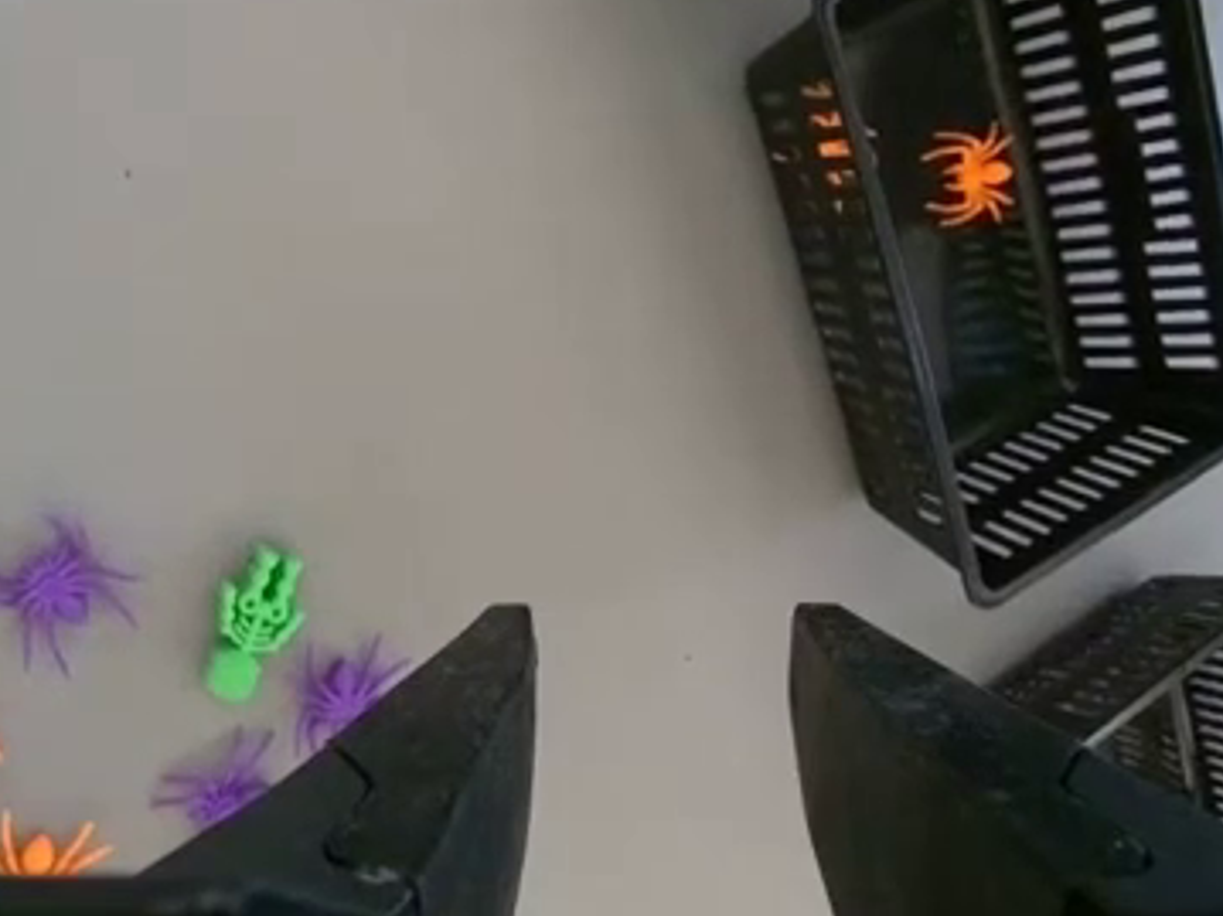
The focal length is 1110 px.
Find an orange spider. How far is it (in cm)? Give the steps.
Pixel: (979, 168)
Edges: (964, 134), (974, 218)
Size in pixels = √((974 − 964)² + (218 − 134)²) = 85 px
True size ≈ 2.4 cm
Distance = focal length × true size / size in pixels = 1110 × 2.4 / 85 = 31.3 cm
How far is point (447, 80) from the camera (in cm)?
25.4
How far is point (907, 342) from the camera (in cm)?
26.0
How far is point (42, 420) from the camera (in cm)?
23.2
